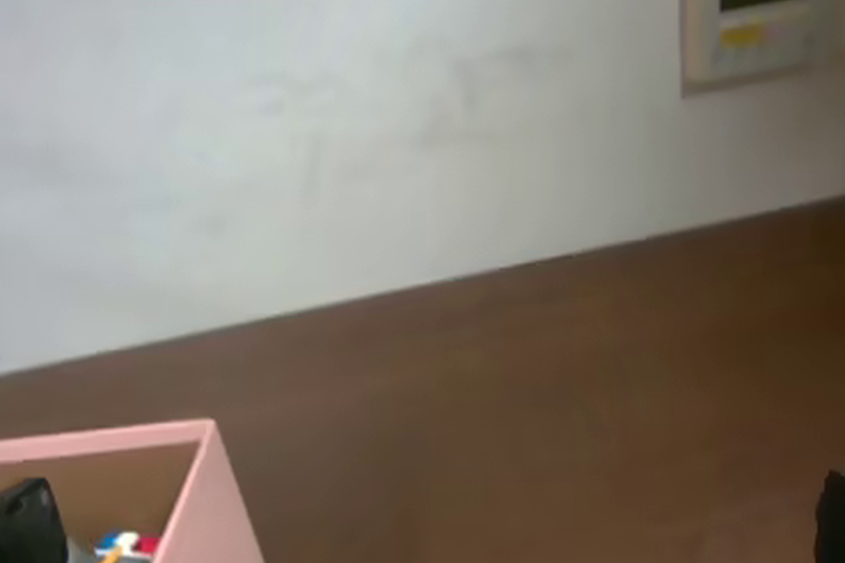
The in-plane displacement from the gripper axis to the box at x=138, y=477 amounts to 140 millimetres to the left and 184 millimetres down.
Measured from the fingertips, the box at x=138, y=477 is 314 millimetres away.
